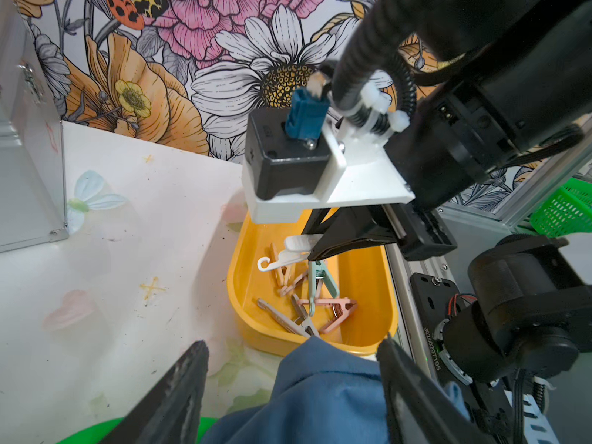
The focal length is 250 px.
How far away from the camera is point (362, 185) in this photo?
0.135 metres

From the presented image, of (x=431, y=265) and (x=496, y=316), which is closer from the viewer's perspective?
(x=496, y=316)

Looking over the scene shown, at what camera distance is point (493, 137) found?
0.128m

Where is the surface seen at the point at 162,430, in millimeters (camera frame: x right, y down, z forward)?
(-35, 50, 66)

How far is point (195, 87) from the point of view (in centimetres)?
43.1

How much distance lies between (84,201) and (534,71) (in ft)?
1.452

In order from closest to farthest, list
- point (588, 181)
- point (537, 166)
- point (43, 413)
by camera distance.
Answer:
1. point (43, 413)
2. point (537, 166)
3. point (588, 181)

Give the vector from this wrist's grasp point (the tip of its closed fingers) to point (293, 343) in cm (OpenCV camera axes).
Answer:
(-0.2, 4.5, 10.9)

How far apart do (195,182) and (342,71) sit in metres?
0.369

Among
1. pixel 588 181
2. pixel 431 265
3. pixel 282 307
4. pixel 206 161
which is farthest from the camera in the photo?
pixel 588 181

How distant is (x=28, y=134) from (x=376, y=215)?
0.311 meters

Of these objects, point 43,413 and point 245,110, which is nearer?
point 43,413

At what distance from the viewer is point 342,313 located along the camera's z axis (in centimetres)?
28.7

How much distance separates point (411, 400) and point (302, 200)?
0.081 m

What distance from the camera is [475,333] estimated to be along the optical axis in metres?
0.249

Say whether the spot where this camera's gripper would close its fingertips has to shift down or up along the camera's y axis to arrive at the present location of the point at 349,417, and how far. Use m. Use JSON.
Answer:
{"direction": "down", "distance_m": 0.041}

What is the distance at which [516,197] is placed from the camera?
0.518 meters

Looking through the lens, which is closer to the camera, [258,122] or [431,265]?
[258,122]

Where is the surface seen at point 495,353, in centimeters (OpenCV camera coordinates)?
(18.8, 11.6, 23.8)

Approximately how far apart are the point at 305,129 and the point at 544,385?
0.411 meters

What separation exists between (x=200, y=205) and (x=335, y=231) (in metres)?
0.257

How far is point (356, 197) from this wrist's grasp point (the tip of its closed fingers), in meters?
0.075

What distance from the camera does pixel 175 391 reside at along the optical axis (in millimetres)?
72

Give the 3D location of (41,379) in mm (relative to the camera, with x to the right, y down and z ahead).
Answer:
(-203, 118, 202)

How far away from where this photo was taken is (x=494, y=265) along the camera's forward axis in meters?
0.220

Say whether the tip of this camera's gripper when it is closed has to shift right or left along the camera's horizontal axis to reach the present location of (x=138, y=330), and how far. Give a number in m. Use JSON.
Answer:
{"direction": "left", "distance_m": 0.151}

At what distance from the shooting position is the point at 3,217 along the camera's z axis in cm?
23.7
